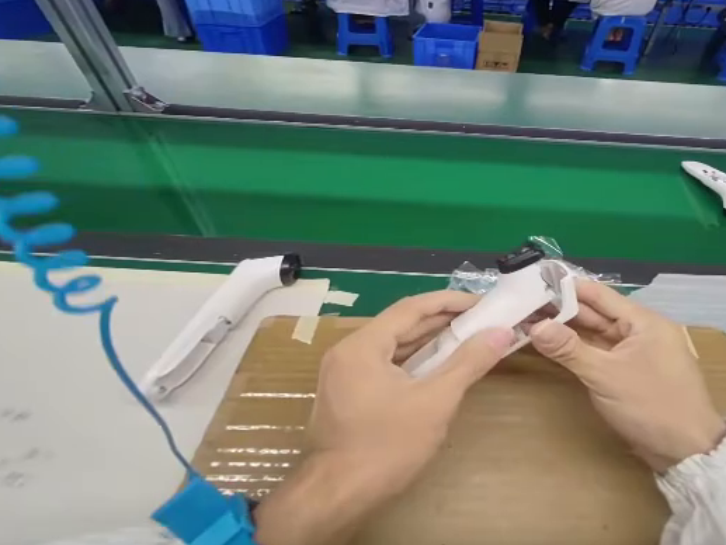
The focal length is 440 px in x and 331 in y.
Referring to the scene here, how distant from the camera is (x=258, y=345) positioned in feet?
1.184

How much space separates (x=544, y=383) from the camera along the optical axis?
0.304 metres

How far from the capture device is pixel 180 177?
88.2 centimetres

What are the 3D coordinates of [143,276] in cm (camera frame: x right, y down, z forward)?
(-17.4, 0.0, 41.8)

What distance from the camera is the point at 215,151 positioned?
809 mm

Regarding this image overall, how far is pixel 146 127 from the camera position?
2.518 feet

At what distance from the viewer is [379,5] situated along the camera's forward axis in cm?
267.9

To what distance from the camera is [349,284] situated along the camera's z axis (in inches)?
15.68

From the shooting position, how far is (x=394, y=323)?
0.827 ft

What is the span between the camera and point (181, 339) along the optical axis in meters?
0.340
